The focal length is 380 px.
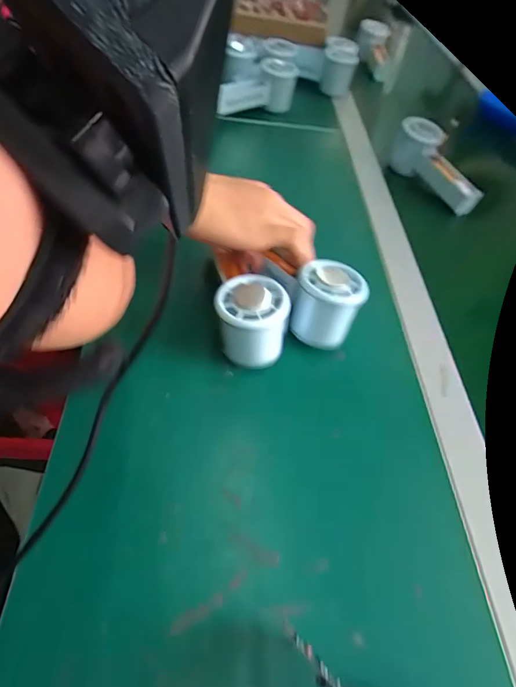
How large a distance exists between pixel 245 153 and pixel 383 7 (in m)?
0.741

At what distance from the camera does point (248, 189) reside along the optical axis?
12.08 inches

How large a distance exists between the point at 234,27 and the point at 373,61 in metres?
0.333

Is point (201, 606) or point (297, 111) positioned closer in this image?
point (201, 606)

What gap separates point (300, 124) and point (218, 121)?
130 millimetres

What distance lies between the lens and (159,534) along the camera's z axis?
0.248 meters

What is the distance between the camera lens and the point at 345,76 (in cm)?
63.9

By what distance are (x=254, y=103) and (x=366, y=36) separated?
310mm

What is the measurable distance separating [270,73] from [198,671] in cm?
70.1

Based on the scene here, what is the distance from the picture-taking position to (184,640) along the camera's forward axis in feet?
0.720

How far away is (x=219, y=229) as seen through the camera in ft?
0.953

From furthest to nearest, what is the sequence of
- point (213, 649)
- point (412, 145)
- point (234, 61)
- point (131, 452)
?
point (234, 61), point (412, 145), point (131, 452), point (213, 649)

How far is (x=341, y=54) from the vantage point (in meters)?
0.622

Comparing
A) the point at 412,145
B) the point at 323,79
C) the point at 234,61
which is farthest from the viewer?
the point at 323,79

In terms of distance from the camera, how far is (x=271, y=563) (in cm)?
24.4

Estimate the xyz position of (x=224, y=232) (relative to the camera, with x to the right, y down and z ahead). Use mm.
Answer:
(-26, -87, 293)

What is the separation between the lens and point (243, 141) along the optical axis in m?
0.614

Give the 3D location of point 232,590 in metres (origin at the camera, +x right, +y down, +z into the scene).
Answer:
(-0.016, 0.154, 0.234)

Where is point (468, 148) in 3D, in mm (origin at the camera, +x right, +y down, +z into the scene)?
(465, -433, 831)

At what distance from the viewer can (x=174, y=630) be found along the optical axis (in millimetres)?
221

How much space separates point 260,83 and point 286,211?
0.379 meters

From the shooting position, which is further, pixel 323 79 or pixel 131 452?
pixel 323 79

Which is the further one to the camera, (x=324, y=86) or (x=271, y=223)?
(x=324, y=86)
